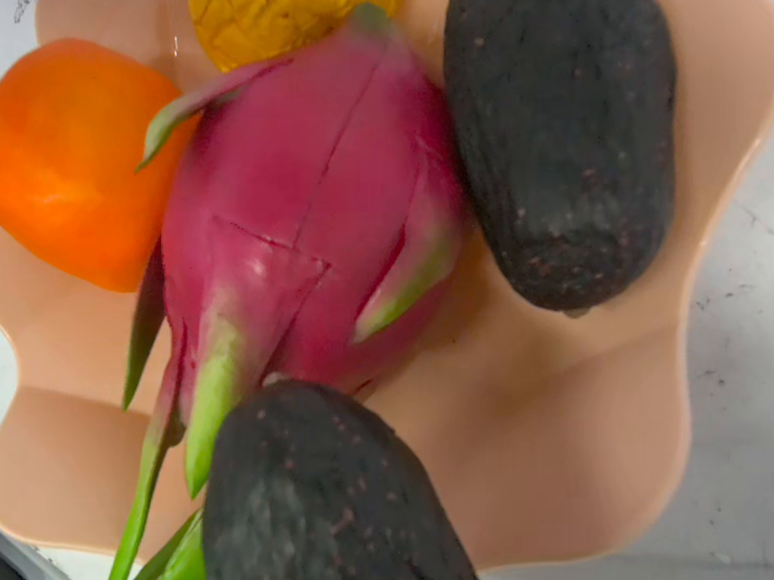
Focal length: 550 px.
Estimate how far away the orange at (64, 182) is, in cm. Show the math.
Physical span ≈ 6.5 cm
Opposite edges: (34, 254), (121, 53)
Apparent span = √((121 - 34)² + (254 - 53)²) = 219 px
Distance from the camera = focal length · physical span / apparent span = 550 · 6.5 / 219 = 16.3 cm
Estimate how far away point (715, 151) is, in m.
0.122
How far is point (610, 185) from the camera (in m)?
0.115
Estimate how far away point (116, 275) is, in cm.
17.4
